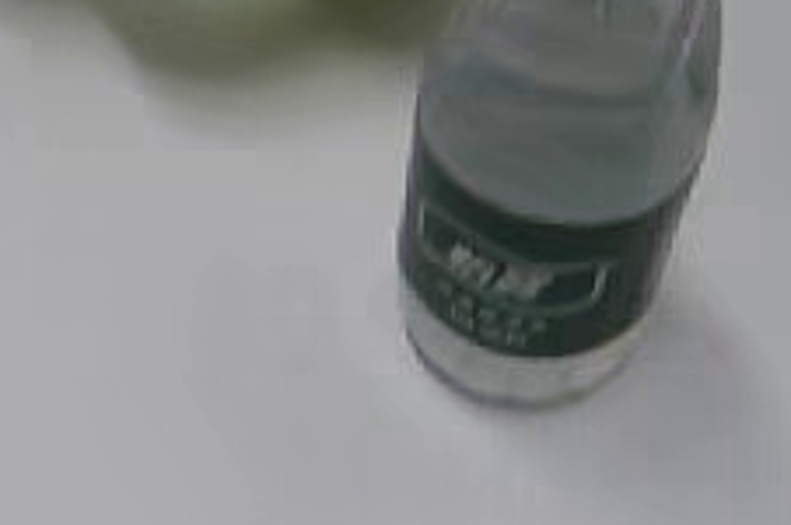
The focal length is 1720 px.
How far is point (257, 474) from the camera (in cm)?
38.9
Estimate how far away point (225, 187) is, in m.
0.432
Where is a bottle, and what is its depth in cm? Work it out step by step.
Position in the image: (561, 124)
Edge pixels: (445, 29), (716, 66)
Size in the image = √((716 − 445)² + (66 − 29)²) = 274 px
Actual size ≈ 4.7 cm
Depth = focal length × actual size ÷ size in the image = 1720 × 4.7 ÷ 274 = 29.5 cm
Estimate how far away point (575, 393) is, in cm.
39.7
